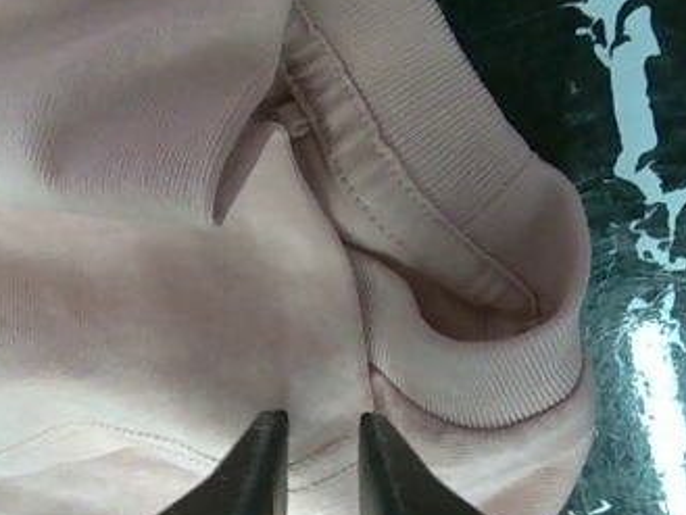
**Question:** does the camera sit more than 3.6 inches from the spot at (678, 413)
A) No B) Yes
**Answer:** B

**Question:** The spot at (522, 249): how much farther than the spot at (134, 211)?
A) 1.1 inches B) 0.6 inches
**Answer:** A

**Question:** What is the depth value of the spot at (468, 513)?
A) 3.7 inches B) 8.7 inches C) 5.7 inches D) 2.4 inches
**Answer:** A

**Question:** Order the spot at (1, 305) and the spot at (192, 101) by distance to the camera: which is closest?
A) the spot at (192, 101) B) the spot at (1, 305)
**Answer:** A

**Question:** Tell me the distance from the viewpoint to the spot at (15, 53).
A) 6.7 inches B) 4.7 inches
**Answer:** B

**Question:** Judging from the image, how far is the spot at (134, 211) from the spot at (1, 305)?
A) 2.2 inches B) 1.1 inches C) 0.5 inches
**Answer:** A

